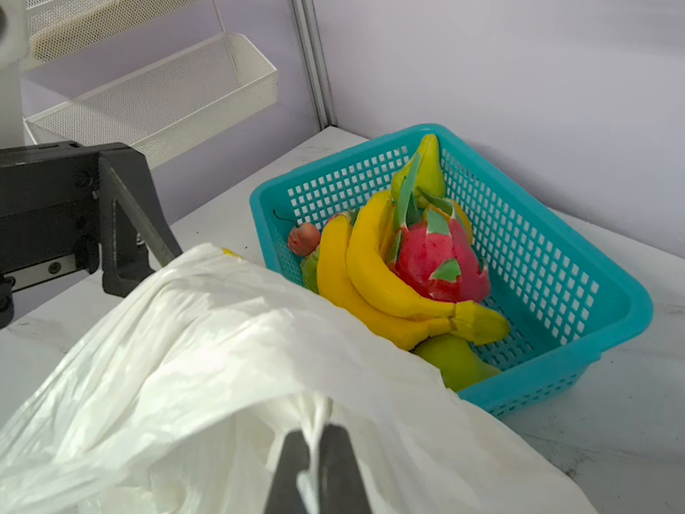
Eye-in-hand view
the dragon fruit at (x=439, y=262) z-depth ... 43 cm
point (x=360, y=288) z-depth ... 41 cm
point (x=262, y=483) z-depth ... 11 cm
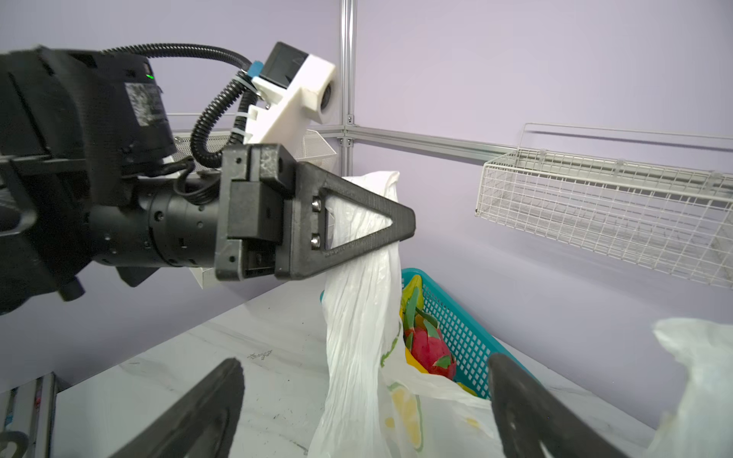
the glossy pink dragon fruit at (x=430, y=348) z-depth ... 44 cm
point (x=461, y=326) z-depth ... 51 cm
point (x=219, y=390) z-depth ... 8 cm
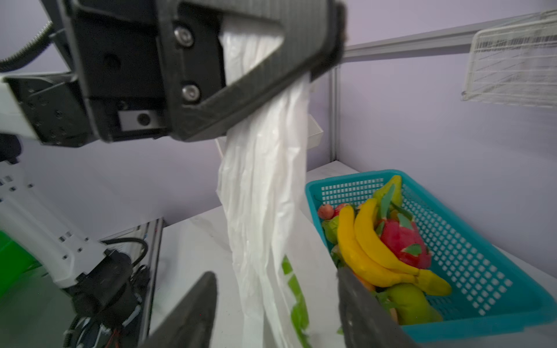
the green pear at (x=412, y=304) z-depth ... 29 cm
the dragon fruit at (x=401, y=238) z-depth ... 35 cm
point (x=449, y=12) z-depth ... 40 cm
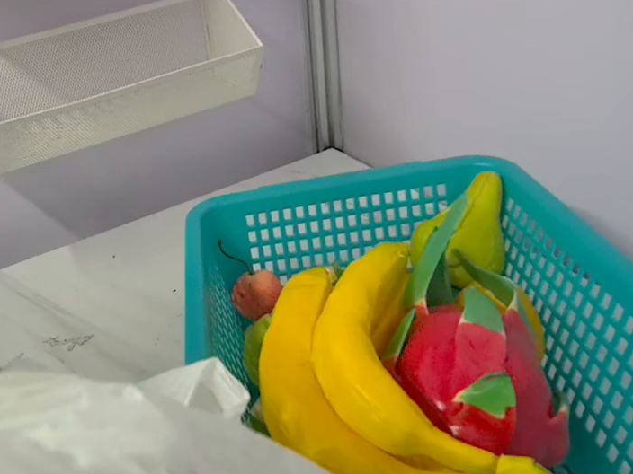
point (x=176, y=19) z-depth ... 66 cm
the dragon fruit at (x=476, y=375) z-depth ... 35 cm
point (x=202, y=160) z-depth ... 78 cm
